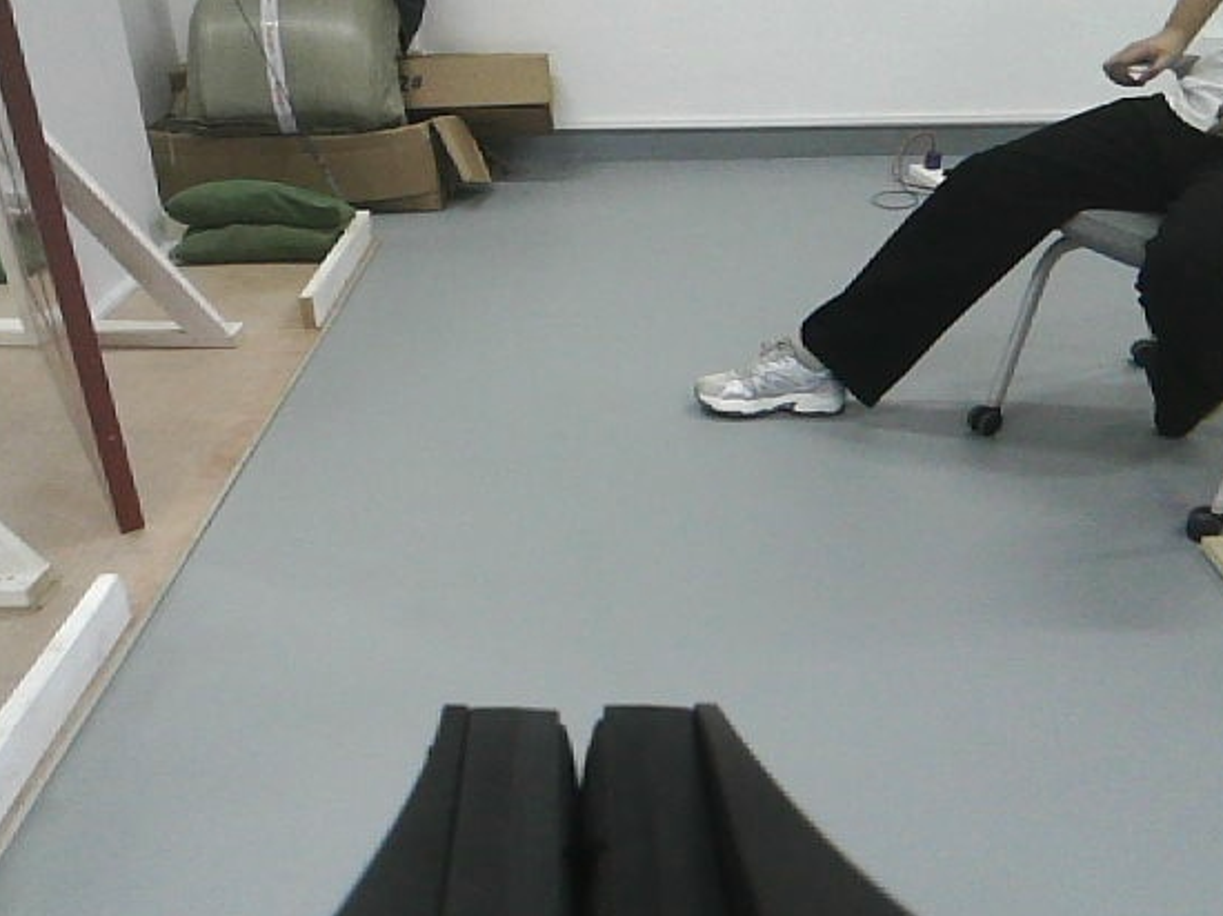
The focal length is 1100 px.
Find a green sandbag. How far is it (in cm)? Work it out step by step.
Location: (241, 201)
Edges: (167, 200), (350, 206)
Span in the image = √((350 - 167)² + (206 - 200)²) = 183 px
Physical span ≈ 47.0 cm
Depth = focal length · physical span / span in the image = 1100 · 47.0 / 183 = 282.5 cm
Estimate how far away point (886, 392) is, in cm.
209.2
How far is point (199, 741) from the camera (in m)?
1.407
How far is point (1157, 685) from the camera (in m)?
1.465
